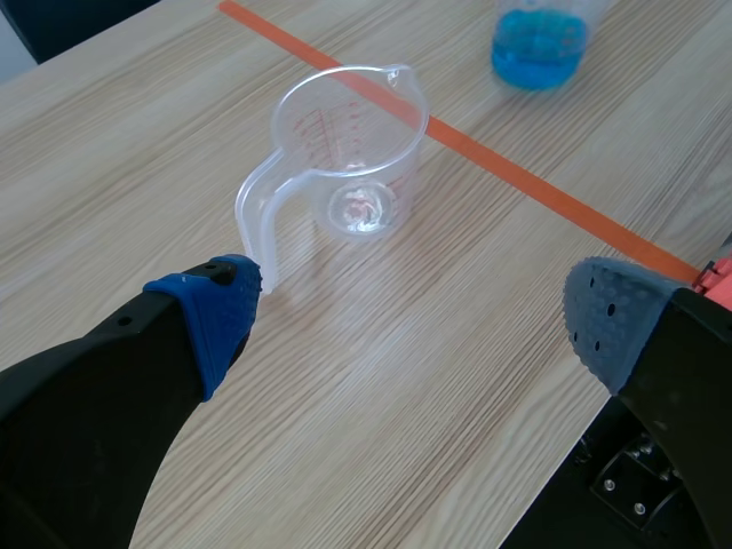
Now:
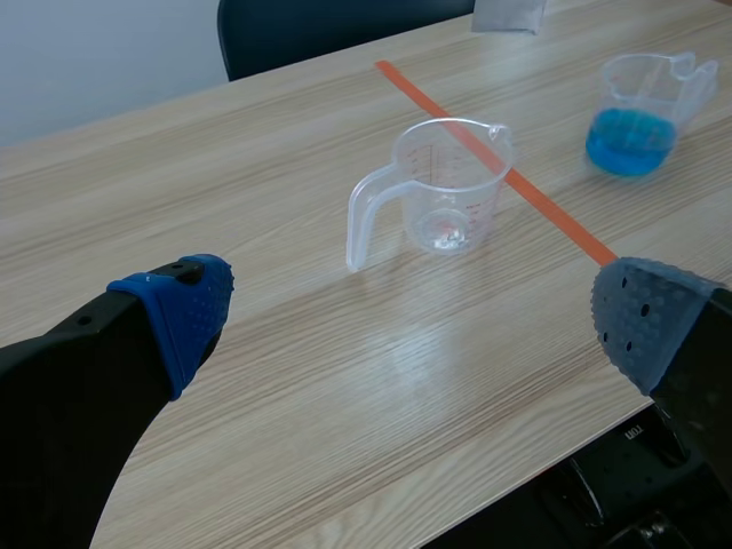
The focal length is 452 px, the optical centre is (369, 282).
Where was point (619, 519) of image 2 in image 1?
[606, 447]
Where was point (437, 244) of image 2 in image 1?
[358, 228]
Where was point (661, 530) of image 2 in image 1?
[650, 450]
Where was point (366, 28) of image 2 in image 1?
out of view
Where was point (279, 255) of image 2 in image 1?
hidden
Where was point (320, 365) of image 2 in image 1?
[261, 428]
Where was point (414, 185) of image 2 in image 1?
[314, 177]
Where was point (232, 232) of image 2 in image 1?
[98, 279]
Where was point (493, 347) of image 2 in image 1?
[458, 342]
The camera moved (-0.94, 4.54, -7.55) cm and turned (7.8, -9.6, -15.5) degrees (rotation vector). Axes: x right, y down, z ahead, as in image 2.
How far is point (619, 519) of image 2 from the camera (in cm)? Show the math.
Match in image 1: (606, 447)
Lens distortion: small
Corrected for the turn = (606, 447) rotated by (-7.8, 9.6, 15.5) degrees = (661, 625)
Parallax in y = 625 - 519 = 106 px
Pixels from centre = 625 - 282 = 343 px
Depth = (focal length · move down - pixels from centre · move ahead) / parallax = (452 · 4.54 - 343 · (-7.55)) / 106 = (2052.08 - (-2589.65)) / 106 = 4641.73 / 106 = 43.8 cm
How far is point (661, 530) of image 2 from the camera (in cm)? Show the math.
Match in image 1: (650, 450)
Lens distortion: small
Corrected for the turn = (650, 450) rotated by (-7.8, 9.6, 15.5) degrees = (717, 649)
Parallax in y = 649 - 530 = 119 px
Pixels from centre = 649 - 282 = 367 px
Depth = (focal length · move down - pixels from centre · move ahead) / parallax = (452 · 4.54 - 367 · (-7.55)) / 119 = (2052.08 - (-2770.85)) / 119 = 4822.93 / 119 = 40.5 cm
